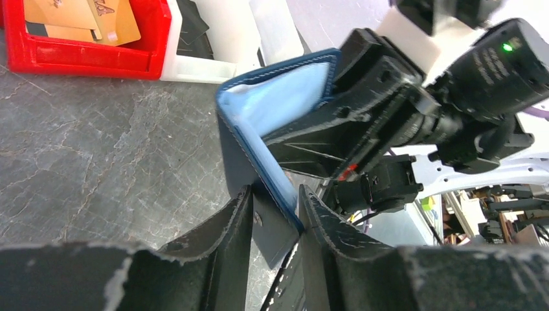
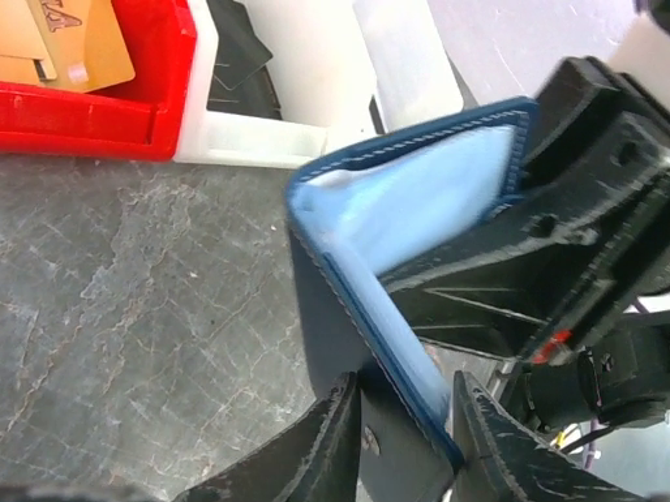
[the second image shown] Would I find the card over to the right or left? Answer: left
